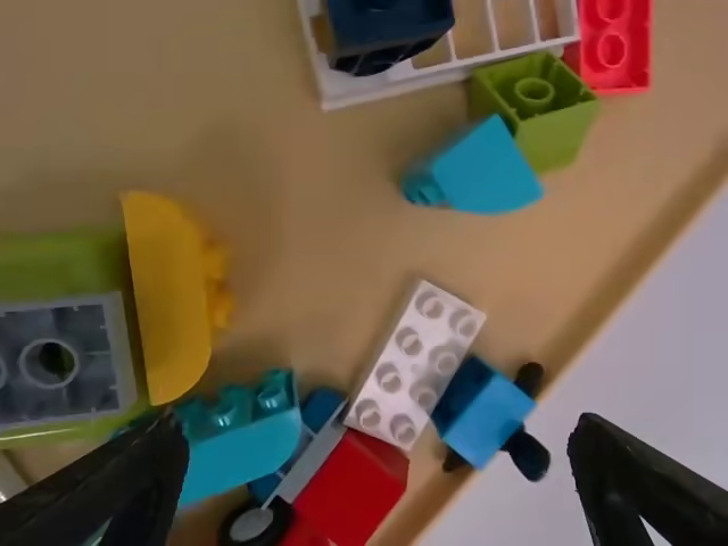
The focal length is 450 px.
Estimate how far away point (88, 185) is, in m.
0.150
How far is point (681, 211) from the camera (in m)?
0.198
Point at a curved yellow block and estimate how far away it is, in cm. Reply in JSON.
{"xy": [172, 295], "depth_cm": 12.9}
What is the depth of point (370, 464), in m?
0.163
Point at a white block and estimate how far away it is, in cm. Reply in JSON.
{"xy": [414, 364], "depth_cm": 17.3}
